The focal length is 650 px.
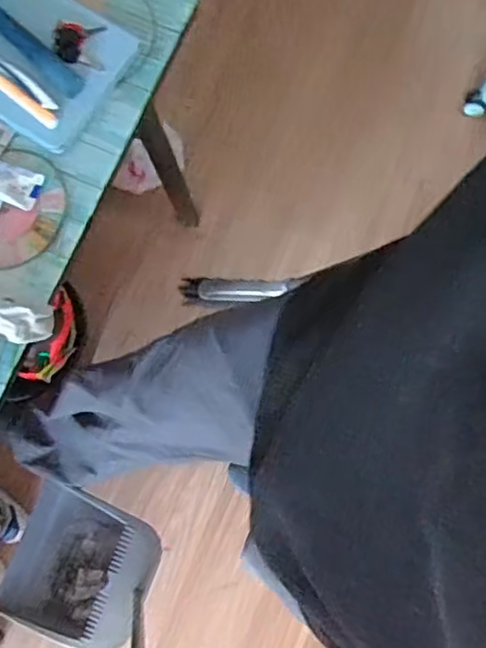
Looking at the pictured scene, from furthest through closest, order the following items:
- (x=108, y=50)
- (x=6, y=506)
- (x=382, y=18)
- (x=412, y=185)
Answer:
1. (x=412, y=185)
2. (x=382, y=18)
3. (x=6, y=506)
4. (x=108, y=50)

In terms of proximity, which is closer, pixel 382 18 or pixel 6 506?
pixel 6 506

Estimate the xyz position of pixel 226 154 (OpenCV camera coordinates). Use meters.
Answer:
(-0.054, -0.532, 2.039)

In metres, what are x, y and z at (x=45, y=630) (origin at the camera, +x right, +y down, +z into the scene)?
(-0.346, 0.539, 1.127)

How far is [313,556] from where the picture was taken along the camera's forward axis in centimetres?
42.5

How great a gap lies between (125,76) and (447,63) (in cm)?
139.9

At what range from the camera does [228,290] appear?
4.325 feet

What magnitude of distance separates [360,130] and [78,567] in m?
1.509

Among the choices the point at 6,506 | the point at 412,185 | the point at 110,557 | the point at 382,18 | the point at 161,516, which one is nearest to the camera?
the point at 110,557

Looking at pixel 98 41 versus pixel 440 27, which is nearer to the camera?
pixel 98 41

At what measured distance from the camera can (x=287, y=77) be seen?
76.95 inches

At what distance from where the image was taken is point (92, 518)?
1.220 metres

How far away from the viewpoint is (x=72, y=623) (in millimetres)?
1142

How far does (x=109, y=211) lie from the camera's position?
1683mm

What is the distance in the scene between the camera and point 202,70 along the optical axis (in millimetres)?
1921

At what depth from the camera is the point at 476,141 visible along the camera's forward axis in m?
2.039

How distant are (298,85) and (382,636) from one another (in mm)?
1833

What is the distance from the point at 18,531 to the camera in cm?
135.8

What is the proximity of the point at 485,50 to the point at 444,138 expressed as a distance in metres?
0.269

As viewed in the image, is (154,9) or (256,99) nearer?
(154,9)

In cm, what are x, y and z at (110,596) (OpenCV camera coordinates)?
(-23.6, 48.3, 114.3)

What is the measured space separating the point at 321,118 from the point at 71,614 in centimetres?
155.1

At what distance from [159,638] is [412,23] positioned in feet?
5.742
